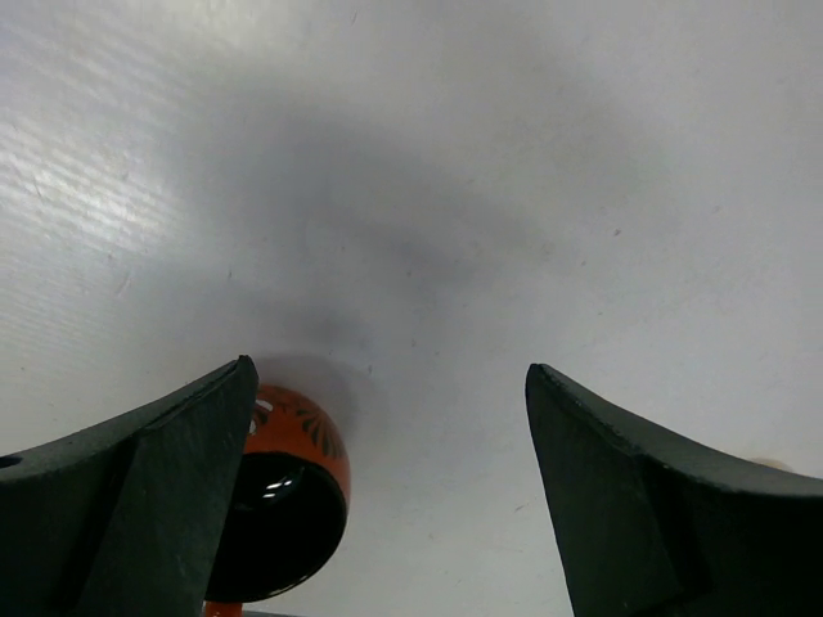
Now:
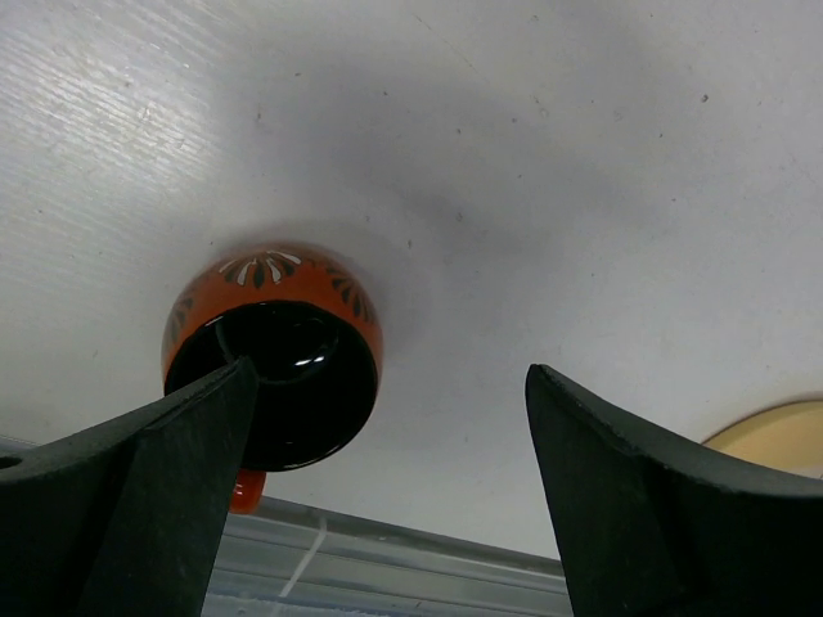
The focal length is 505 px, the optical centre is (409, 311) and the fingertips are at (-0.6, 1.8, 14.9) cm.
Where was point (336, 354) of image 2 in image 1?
[302, 481]
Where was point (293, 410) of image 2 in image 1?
[265, 538]
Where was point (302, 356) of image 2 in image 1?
[272, 482]
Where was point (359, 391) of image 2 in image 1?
[327, 520]
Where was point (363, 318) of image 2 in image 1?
[331, 455]
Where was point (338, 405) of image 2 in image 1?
[308, 532]
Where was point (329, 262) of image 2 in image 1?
[298, 401]
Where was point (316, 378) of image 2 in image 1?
[285, 503]
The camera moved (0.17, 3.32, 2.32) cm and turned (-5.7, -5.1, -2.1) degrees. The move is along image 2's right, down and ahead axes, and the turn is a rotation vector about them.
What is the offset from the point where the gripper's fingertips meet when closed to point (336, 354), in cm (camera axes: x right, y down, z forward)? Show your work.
Match in image 1: (302, 481)
Lens distortion: small
Without the rotation = (302, 481) rotated by (5.7, 5.1, 2.1) degrees = (346, 422)
Parallax in y = 422 - 354 = 68 px
Pixels from centre = 422 - 311 = 111 px
Depth = (focal length × move down - pixels from centre × move ahead) / parallax = (505 × 3.32 - 111 × 2.32) / 68 = (1676.6 - 257.52) / 68 = 1419.08 / 68 = 20.9 cm
Right of the camera = (x - centre x) × depth / focal length = (336 - 409) × 20.9 / 505 = -3.0 cm
Down from the camera = (y - centre y) × depth / focal length = (354 - 311) × 20.9 / 505 = 1.8 cm
From the fingertips = (right, down, depth) - fingertips = (-3.0, 1.8, 20.9) - (-0.6, 1.8, 14.9) = (-2.4, 0.0, 6.0) cm
Is that point where the fingertips would close? no
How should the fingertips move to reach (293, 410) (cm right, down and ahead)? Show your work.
Match in image 1: (265, 538)
Lens distortion: small
Without the rotation = (265, 538) rotated by (5.7, 5.1, 2.1) degrees = (310, 472)
Parallax in y = 472 - 410 = 62 px
Pixels from centre = 472 - 311 = 161 px
Depth = (focal length × move down - pixels from centre × move ahead) / parallax = (505 × 3.32 - 161 × 2.32) / 62 = (1676.6 - 373.52) / 62 = 1303.08 / 62 = 21.0 cm
Right of the camera = (x - centre x) × depth / focal length = (293 - 409) × 21.0 / 505 = -4.8 cm
Down from the camera = (y - centre y) × depth / focal length = (410 - 311) × 21.0 / 505 = 4.1 cm
From the fingertips = (right, down, depth) - fingertips = (-4.8, 4.1, 21.0) - (-0.6, 1.8, 14.9) = (-4.2, 2.3, 6.1) cm
Is that point where the fingertips would close? no
